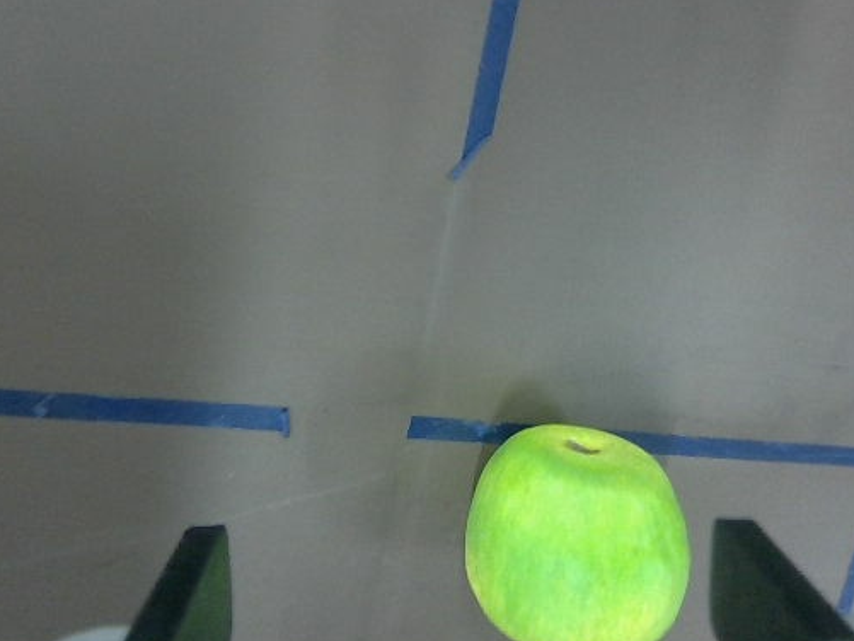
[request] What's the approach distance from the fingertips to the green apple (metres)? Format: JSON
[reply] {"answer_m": 0.104}
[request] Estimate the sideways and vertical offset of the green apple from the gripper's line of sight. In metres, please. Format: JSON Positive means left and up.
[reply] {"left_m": -0.046, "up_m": -0.055}
